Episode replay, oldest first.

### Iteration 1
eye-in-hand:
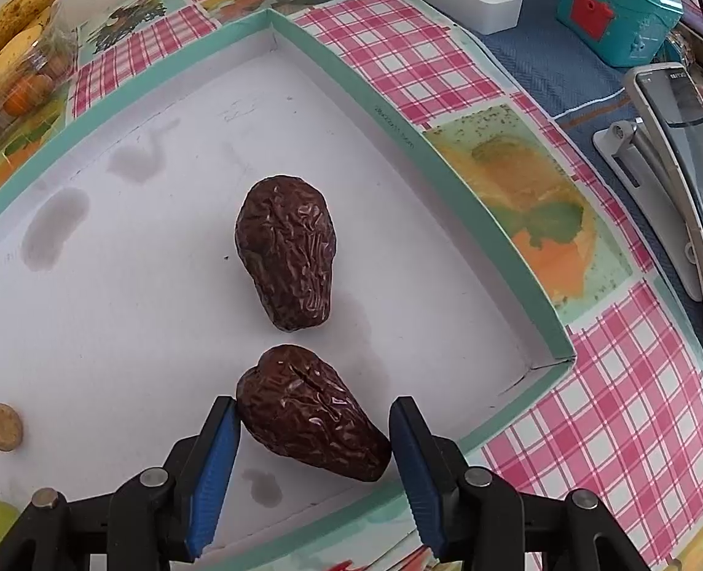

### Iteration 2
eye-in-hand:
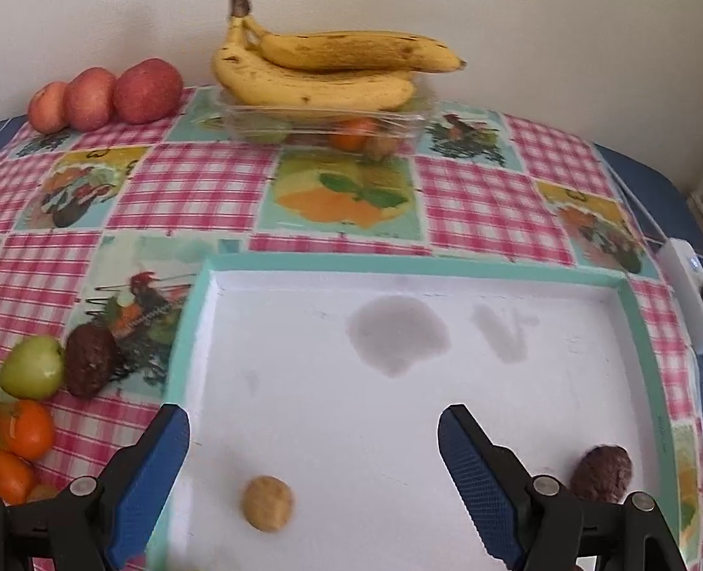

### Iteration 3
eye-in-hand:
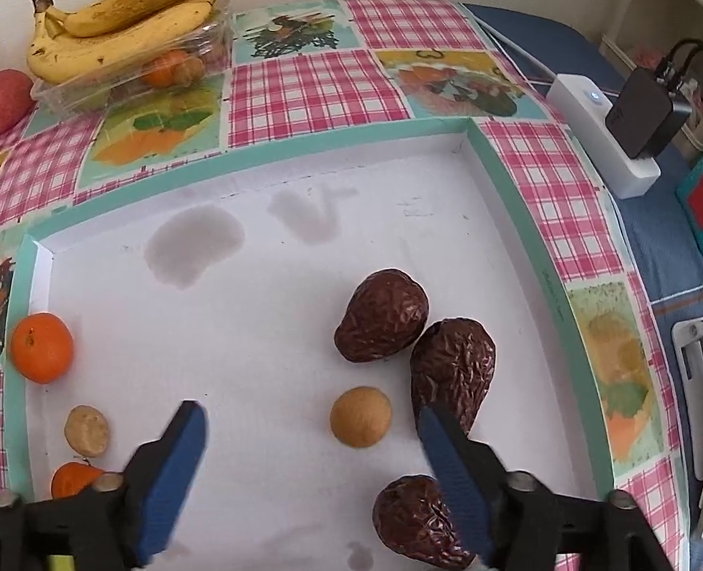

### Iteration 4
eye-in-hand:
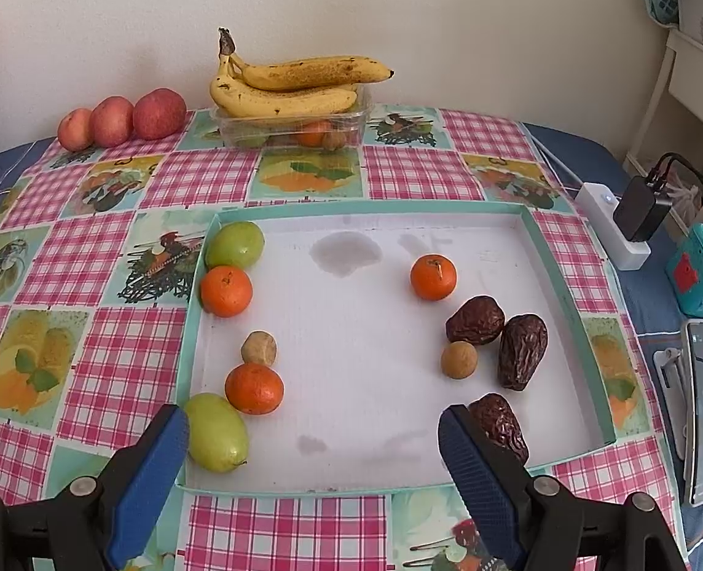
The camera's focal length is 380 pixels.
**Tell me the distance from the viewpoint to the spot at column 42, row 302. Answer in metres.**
Roughly 0.28 meters.

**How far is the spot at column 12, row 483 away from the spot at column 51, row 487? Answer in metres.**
approx 0.05 meters

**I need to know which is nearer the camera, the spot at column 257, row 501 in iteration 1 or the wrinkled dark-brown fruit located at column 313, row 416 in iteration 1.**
That's the wrinkled dark-brown fruit located at column 313, row 416 in iteration 1.

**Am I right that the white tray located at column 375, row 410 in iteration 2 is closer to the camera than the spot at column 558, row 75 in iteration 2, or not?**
Yes.

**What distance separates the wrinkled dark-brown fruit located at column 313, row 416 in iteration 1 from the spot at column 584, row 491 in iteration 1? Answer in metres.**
About 0.08 meters.

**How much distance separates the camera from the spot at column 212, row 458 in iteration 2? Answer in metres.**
0.17 meters or so.

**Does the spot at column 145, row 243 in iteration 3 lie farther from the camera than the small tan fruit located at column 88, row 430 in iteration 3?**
Yes.

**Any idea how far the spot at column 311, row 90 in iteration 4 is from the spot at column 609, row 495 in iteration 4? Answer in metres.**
I'd say 0.50 meters.

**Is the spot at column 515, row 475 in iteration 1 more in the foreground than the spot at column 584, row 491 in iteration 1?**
No.

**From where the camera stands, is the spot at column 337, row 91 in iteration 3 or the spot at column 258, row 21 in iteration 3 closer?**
The spot at column 337, row 91 in iteration 3 is nearer.

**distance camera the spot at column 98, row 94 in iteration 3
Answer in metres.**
I'd estimate 0.24 meters.

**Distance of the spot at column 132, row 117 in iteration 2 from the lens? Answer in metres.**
Somewhere near 0.33 meters.

